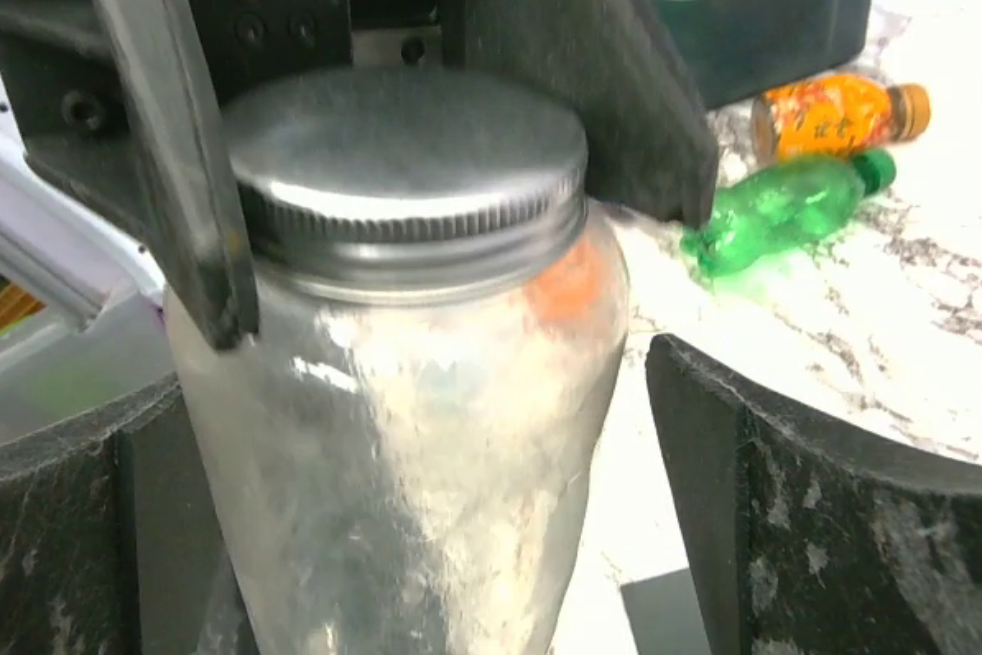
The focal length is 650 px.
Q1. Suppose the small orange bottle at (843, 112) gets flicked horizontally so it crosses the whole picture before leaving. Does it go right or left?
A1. left

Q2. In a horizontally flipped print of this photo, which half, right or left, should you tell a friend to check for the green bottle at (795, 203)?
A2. left

